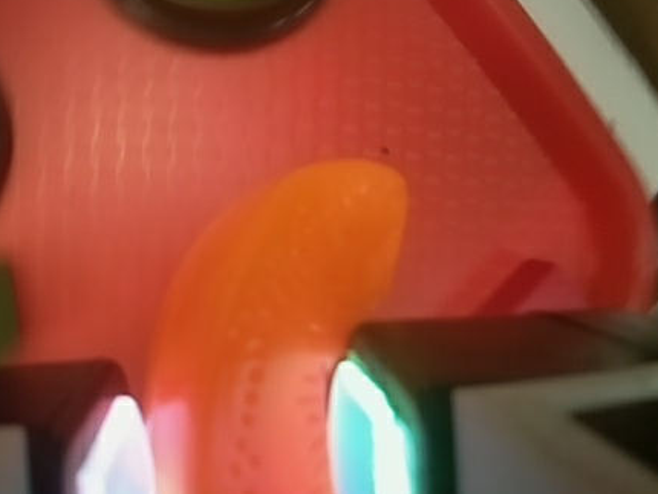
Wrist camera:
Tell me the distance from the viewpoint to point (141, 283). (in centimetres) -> 16.8 cm
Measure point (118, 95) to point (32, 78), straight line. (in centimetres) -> 2.9 cm
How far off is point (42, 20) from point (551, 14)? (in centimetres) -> 20.7 cm
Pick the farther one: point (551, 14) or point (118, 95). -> point (551, 14)
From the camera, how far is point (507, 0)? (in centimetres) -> 19.2 cm
